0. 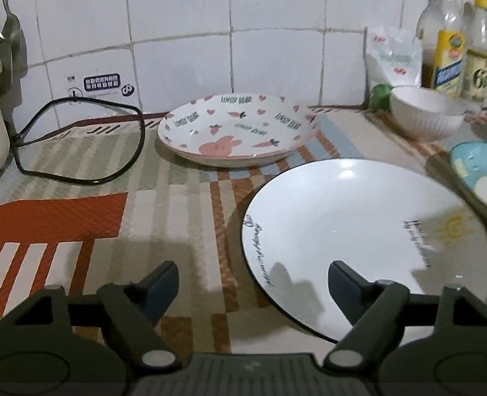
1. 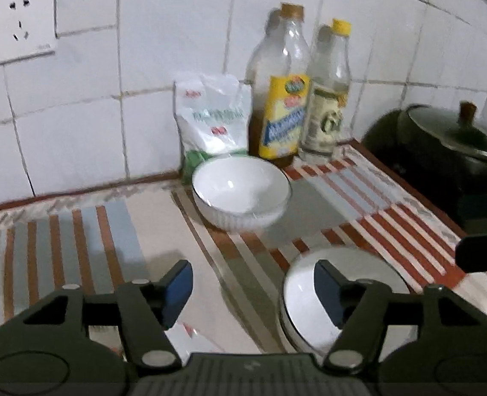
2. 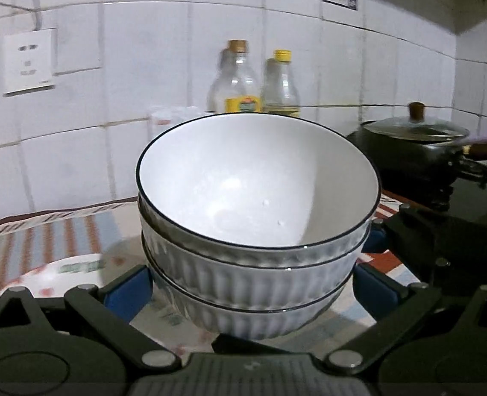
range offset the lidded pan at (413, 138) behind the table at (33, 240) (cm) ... 16.6
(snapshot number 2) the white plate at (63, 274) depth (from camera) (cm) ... 26.1
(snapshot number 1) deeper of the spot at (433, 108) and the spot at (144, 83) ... spot at (433, 108)
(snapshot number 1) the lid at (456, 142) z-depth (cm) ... 47.6
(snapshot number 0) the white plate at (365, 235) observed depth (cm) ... 25.2
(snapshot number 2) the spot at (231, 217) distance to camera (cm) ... 20.0
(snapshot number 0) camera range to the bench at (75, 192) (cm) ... 33.0
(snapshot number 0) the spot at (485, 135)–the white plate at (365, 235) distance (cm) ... 40.1
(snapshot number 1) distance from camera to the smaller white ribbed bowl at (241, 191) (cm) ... 43.2
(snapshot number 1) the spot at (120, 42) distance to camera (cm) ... 34.2
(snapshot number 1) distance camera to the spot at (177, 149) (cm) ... 48.2
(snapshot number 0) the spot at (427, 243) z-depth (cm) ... 23.5
